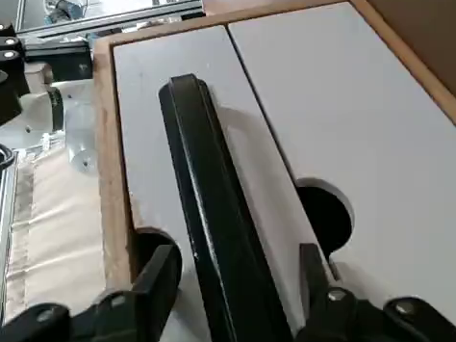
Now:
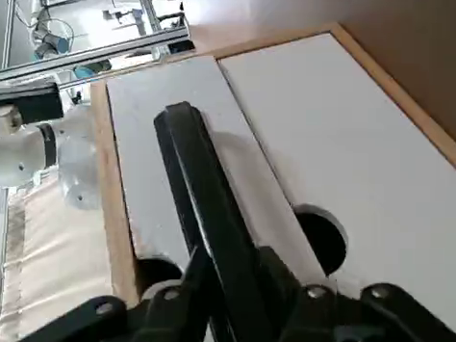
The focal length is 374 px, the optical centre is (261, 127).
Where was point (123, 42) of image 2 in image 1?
[136, 11]
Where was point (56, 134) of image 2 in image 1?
[64, 99]
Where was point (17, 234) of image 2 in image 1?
[26, 197]
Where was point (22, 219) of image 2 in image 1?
[31, 182]
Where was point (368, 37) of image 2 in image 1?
[391, 6]
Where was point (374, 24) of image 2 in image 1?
out of view
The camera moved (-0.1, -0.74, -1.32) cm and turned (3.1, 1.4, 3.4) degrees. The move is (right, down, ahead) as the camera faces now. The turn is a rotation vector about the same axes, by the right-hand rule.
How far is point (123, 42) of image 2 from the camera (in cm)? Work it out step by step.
In image 1: (136, 11)
Lens distortion: small
Corrected for the turn = (136, 11) rotated by (-3.1, -1.4, -3.4) degrees = (122, 40)
Parallax in y = 40 - 42 = -2 px, too small to triangulate
Depth by eye ≈ 141.0 cm
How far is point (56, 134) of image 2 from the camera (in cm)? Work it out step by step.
In image 1: (64, 99)
Lens distortion: small
Corrected for the turn = (64, 99) rotated by (-3.1, -1.4, -3.4) degrees = (52, 131)
Parallax in x = 52 - 56 = -4 px, too small to triangulate
Depth by eye ≈ 76.4 cm
